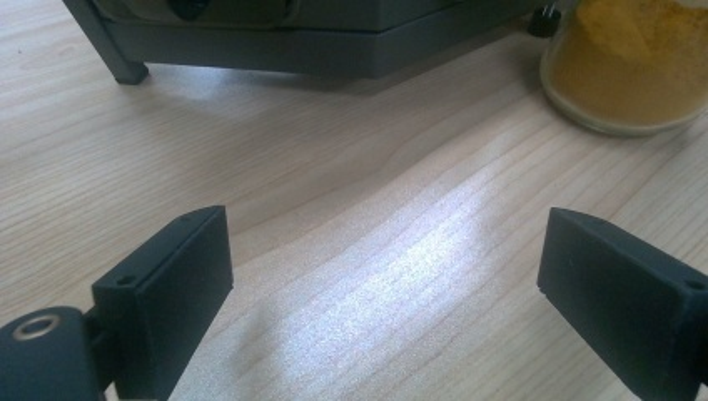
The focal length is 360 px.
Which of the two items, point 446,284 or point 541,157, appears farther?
point 541,157

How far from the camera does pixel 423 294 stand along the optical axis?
152 millimetres

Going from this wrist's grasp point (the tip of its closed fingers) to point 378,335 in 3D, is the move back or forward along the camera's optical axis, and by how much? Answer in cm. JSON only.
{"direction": "forward", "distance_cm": 2.9}

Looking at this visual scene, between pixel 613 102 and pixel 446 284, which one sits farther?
pixel 613 102

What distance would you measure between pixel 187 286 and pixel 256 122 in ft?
0.473

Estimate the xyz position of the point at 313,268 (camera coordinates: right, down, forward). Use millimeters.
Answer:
(-18, 30, 159)

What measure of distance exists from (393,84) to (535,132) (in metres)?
0.090

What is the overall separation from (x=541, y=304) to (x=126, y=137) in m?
0.228

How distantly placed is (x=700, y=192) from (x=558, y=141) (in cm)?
6.8

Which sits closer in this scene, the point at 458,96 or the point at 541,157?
the point at 541,157

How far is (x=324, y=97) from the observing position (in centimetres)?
22.5

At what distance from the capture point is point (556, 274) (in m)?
0.090

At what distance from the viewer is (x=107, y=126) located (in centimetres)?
21.1

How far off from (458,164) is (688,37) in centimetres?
11.0

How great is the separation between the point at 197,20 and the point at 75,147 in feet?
0.333

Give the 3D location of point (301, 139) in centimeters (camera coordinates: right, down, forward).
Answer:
(-3.0, -3.5, 20.4)

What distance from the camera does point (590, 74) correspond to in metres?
0.191

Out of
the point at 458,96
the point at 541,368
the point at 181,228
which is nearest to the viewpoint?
the point at 181,228

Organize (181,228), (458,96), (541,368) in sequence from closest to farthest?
(181,228) < (541,368) < (458,96)

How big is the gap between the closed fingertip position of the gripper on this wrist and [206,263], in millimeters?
53

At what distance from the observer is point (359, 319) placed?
0.146 metres

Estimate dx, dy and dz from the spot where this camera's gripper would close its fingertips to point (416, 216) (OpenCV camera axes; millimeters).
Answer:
(20, 0, 61)

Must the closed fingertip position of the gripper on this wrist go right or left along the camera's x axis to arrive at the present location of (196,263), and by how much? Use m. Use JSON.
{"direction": "left", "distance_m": 0.049}

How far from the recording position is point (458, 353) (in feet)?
0.452

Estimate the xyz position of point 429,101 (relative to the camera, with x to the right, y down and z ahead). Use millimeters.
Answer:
(47, -61, 223)

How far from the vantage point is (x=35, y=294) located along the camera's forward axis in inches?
6.04

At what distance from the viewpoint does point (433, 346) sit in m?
0.139
